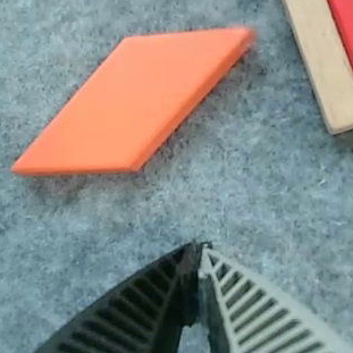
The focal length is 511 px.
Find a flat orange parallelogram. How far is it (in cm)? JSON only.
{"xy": [130, 101], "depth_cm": 13.2}
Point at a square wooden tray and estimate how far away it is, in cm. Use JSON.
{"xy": [305, 13], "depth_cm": 12.6}
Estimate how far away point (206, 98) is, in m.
0.138
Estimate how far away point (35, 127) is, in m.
0.146
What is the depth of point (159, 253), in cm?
13.7
